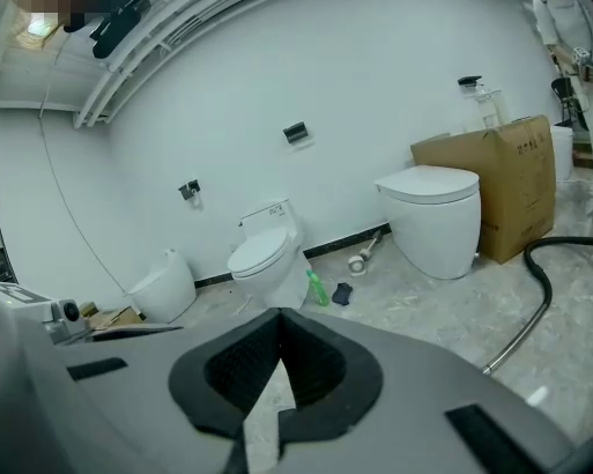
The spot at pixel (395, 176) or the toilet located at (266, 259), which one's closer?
the toilet located at (266, 259)
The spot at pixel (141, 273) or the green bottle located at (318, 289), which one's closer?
the green bottle located at (318, 289)
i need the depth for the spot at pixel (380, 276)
104.3 cm
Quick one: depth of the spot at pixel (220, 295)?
159.5 cm
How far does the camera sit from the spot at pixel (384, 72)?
101.1 cm
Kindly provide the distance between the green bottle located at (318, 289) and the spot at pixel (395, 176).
91.6 cm
